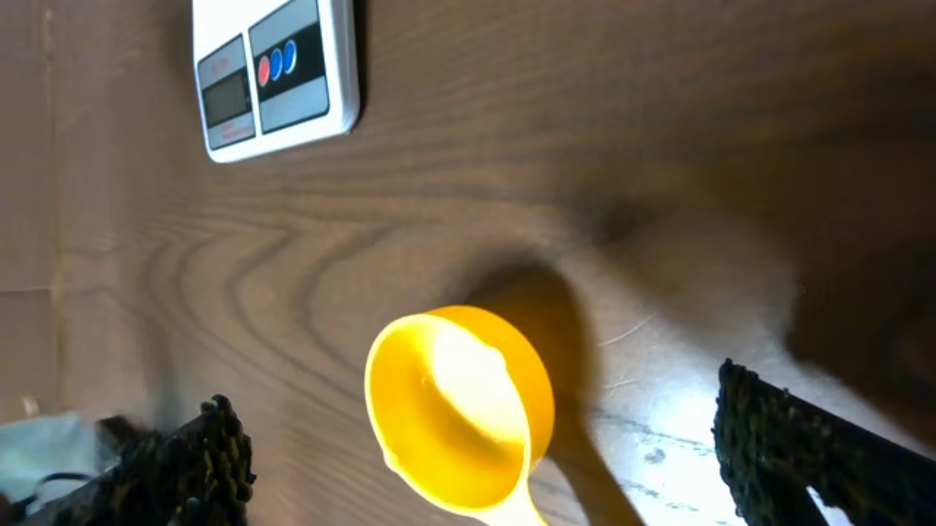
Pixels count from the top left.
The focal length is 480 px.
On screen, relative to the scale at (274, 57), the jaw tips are lower.
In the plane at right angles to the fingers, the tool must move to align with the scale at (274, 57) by 9.5 cm left and 6.5 cm up.
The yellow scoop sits 7.7 cm from the gripper's fingertips.
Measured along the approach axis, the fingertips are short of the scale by 18.4 cm.
